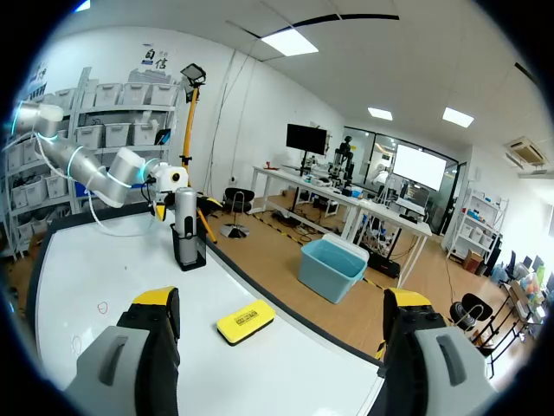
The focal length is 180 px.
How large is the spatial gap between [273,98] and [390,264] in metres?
3.39

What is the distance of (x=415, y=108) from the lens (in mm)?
2571

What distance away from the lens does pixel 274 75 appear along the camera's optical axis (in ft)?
9.19

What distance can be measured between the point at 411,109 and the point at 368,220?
2.78 m

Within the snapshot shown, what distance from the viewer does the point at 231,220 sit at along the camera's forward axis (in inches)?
96.86

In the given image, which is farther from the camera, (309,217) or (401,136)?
(401,136)

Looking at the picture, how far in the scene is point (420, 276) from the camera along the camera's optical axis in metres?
1.84

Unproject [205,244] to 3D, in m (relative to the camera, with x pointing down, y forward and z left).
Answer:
(0.080, 0.417, 0.187)

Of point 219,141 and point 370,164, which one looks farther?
point 370,164

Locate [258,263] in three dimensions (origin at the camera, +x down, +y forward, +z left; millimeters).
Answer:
(496, 1724, 226)

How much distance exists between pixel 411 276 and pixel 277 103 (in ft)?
12.07

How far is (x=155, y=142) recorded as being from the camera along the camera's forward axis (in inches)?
58.65

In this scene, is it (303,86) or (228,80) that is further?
(303,86)

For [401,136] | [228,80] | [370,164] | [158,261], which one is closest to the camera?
[158,261]

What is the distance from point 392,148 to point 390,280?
4470 millimetres

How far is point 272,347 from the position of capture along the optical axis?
0.26 meters

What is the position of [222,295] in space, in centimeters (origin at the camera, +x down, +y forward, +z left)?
(18.0, 34.8, 12.8)

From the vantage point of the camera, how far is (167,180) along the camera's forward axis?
387mm

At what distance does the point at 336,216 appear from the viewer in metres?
3.67

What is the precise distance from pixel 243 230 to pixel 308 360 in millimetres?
2042

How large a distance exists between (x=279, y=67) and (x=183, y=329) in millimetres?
3805

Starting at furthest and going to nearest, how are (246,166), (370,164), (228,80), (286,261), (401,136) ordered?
(370,164), (401,136), (246,166), (228,80), (286,261)

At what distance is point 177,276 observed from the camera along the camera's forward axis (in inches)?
14.27
